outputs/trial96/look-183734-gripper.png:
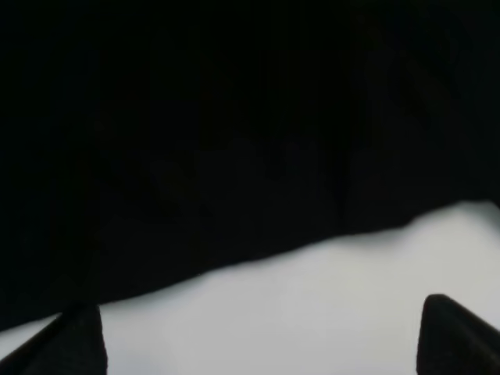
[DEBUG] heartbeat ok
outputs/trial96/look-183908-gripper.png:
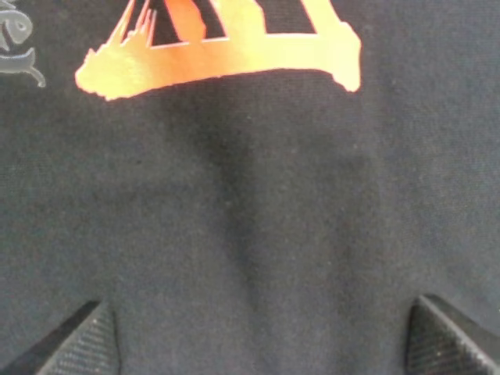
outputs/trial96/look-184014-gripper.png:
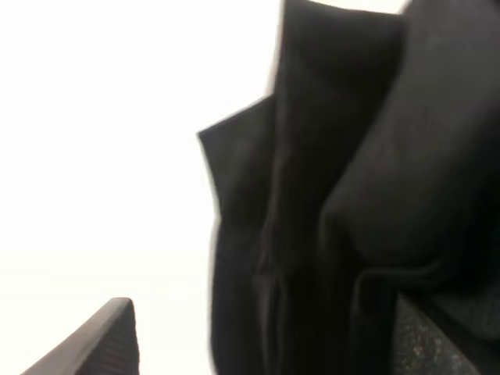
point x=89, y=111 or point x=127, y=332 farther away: point x=89, y=111
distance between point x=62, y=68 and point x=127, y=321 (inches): 9.5
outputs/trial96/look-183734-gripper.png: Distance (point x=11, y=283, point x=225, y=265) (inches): 3.0
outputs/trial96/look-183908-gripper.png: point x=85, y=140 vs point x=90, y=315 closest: point x=90, y=315
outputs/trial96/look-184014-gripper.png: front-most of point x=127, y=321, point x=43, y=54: point x=127, y=321
